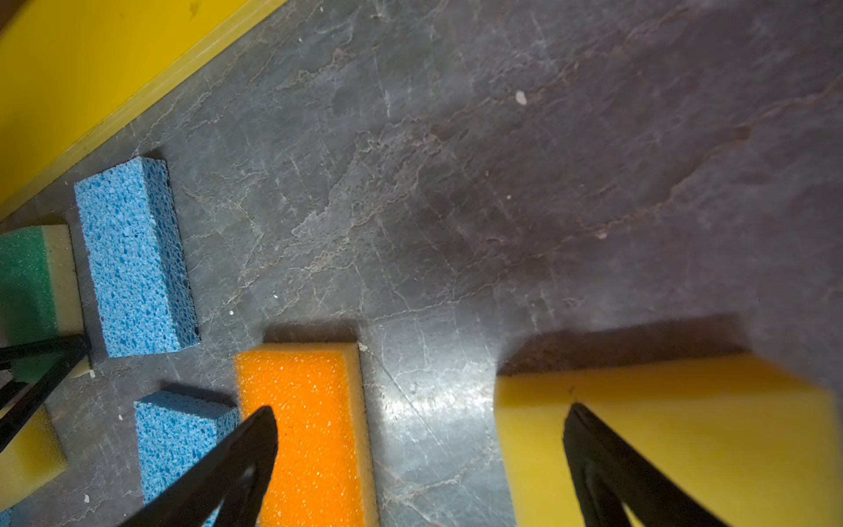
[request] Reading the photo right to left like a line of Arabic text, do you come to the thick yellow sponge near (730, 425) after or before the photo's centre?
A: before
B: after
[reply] A
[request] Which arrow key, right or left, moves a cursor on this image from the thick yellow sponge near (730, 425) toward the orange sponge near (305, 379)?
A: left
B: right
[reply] A
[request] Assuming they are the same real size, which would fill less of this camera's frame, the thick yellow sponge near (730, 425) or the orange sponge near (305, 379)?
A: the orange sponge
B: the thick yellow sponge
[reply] A
